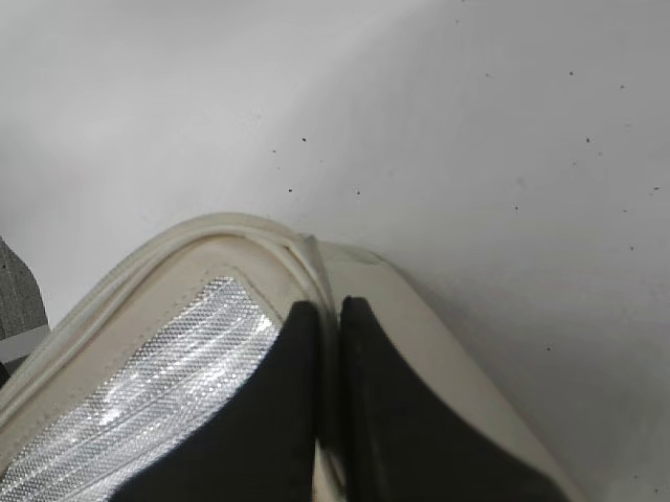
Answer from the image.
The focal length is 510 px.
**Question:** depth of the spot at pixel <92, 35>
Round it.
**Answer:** around 0.31m

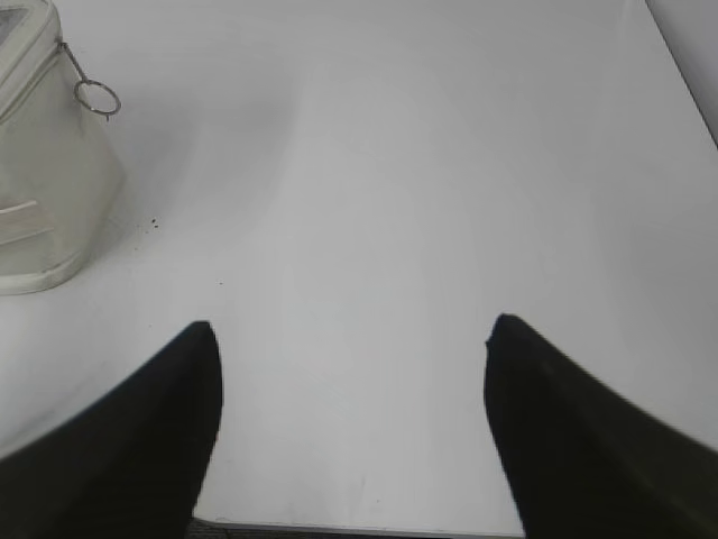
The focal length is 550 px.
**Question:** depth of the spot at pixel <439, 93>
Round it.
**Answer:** around 0.52m

